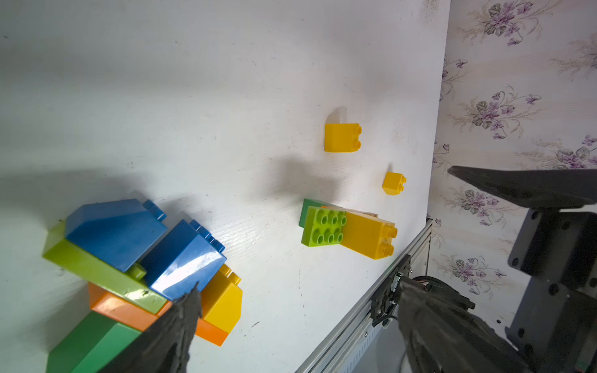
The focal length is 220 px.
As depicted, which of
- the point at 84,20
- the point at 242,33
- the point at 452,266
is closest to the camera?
the point at 84,20

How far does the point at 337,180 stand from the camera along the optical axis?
11.92 inches

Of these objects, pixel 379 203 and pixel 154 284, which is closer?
pixel 154 284

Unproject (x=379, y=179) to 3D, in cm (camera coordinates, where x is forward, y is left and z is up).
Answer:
(39.7, -14.7, 1.2)

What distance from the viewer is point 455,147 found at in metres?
0.65

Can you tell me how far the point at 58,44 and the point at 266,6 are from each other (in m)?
0.14

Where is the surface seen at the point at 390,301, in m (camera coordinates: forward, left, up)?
(0.506, -0.210, -0.246)

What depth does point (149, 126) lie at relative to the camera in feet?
0.46

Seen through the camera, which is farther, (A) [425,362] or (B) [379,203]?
(B) [379,203]

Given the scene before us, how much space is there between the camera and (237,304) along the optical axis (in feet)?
0.58

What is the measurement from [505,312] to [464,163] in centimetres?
43.6

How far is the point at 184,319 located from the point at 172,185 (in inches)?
3.85

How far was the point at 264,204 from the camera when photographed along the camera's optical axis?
21.9 centimetres

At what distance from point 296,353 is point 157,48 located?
0.35 meters

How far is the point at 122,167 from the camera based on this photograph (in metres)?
0.14

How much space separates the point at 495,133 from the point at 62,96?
812mm

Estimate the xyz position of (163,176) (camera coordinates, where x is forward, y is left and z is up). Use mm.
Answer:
(152, 94, 7)

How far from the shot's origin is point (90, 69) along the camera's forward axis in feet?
0.39

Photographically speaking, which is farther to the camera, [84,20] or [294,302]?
[294,302]

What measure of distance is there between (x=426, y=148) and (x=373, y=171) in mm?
289

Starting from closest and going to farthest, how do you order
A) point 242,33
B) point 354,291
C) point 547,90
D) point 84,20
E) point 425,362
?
1. point 425,362
2. point 84,20
3. point 242,33
4. point 354,291
5. point 547,90

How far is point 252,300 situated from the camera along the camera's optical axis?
0.753 feet

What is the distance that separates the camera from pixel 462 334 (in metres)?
0.15
